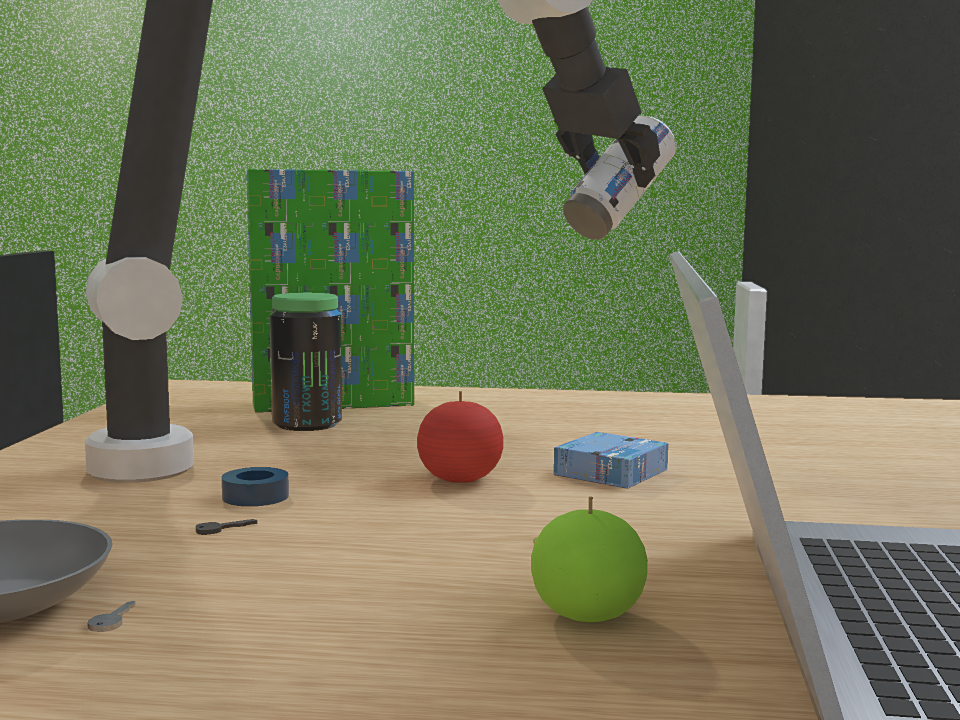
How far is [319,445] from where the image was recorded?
1076mm

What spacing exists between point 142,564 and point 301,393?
41.3 cm

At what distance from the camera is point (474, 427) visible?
91.1 centimetres

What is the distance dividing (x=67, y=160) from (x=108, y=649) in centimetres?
332.4

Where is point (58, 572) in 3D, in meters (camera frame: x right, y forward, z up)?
(-0.278, 0.692, -0.140)

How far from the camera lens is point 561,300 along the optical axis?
4.36 meters

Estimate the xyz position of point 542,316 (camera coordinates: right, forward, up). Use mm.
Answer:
(259, 4338, 180)

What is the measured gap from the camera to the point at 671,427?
117.3 cm

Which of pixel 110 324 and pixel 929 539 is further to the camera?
pixel 110 324

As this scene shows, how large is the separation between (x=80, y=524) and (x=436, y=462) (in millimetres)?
310

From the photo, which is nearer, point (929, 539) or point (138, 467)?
point (929, 539)

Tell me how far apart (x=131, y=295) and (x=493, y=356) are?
339.0cm

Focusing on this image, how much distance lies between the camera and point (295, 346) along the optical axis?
1.12 metres

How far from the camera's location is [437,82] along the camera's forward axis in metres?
4.02

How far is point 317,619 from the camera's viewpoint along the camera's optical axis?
63.8cm

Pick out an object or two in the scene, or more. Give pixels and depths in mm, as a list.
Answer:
- key (218, 527): 799 mm
- jar (305, 361): 1121 mm

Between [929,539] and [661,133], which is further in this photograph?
[661,133]

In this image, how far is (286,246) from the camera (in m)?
1.21
